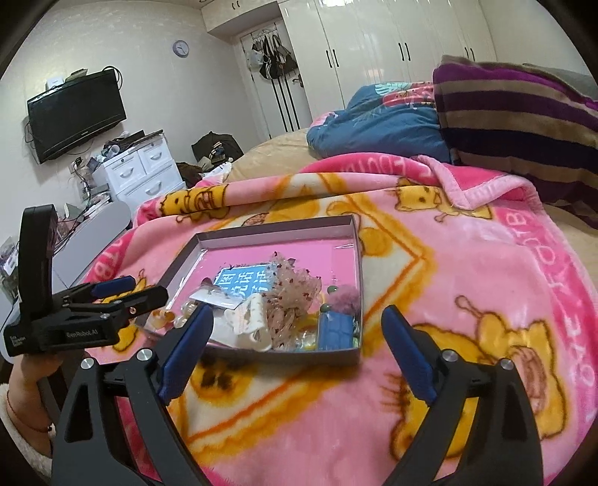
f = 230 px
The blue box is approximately 1.4 in in width.
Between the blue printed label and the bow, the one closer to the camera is the bow.
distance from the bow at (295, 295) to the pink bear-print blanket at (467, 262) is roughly 9.3 in
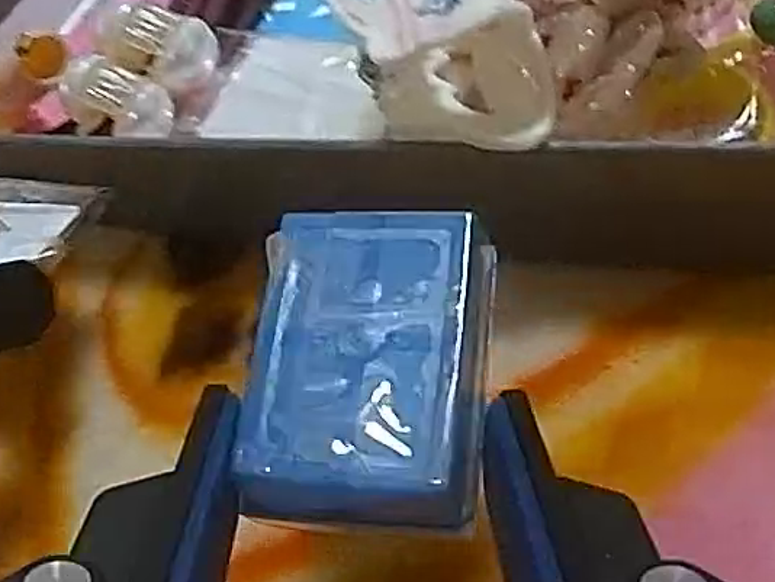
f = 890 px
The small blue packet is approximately 1.2 in in width.
